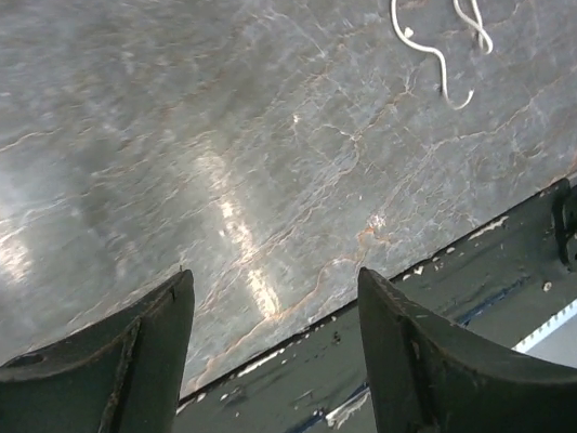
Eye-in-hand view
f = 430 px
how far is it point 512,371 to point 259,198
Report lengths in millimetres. 188 millimetres
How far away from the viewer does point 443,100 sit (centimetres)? 29.4 centimetres
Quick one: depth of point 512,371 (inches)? 2.6 inches
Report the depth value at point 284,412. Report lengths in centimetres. 26.8 centimetres
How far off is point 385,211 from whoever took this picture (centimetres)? 28.4 centimetres
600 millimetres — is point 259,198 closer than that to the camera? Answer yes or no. yes
